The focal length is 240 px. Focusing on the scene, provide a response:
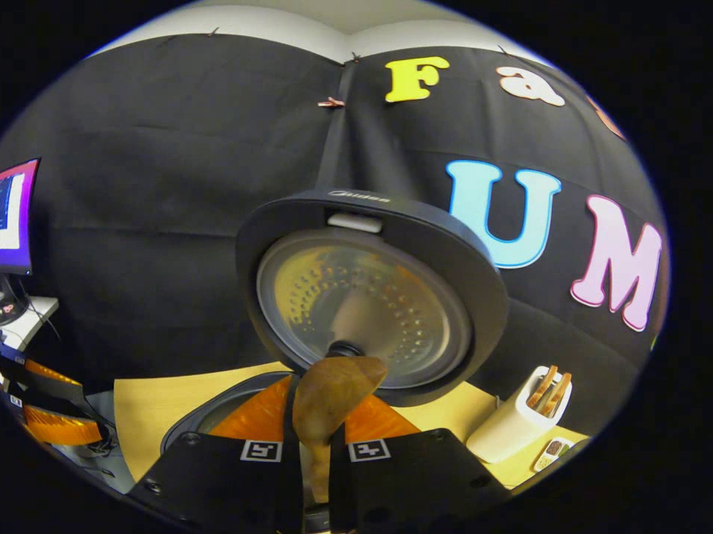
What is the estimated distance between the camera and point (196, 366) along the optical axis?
74.4 cm

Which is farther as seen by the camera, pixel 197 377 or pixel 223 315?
pixel 223 315

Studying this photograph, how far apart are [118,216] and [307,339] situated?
0.726 metres

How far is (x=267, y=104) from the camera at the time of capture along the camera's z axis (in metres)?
0.630

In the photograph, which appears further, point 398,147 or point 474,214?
point 398,147

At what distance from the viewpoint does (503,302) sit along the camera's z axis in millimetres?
123

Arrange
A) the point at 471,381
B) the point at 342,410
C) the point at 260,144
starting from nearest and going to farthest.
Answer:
1. the point at 342,410
2. the point at 471,381
3. the point at 260,144

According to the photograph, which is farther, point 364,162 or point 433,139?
point 364,162

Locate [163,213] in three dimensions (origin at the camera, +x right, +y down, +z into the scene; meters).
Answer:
(-0.583, -0.197, 0.534)

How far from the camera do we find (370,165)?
2.583 ft

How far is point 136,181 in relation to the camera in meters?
0.433

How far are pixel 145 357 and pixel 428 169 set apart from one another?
1276 millimetres

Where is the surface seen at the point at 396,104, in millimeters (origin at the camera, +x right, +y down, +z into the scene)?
(189, -690, 684)

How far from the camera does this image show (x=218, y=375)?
1.337 ft

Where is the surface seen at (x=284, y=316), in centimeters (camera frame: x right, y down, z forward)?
(-7.5, 6.0, 24.0)

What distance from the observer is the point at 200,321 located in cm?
72.2

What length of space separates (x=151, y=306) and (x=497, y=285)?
0.905m

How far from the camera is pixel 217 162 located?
60.2 cm

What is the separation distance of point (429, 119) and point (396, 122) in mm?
135

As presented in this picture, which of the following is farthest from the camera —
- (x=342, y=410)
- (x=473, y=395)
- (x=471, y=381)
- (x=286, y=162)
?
(x=286, y=162)

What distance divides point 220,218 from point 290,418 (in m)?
0.770

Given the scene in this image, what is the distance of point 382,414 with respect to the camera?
0.314ft

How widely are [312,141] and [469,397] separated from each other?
1.101 meters
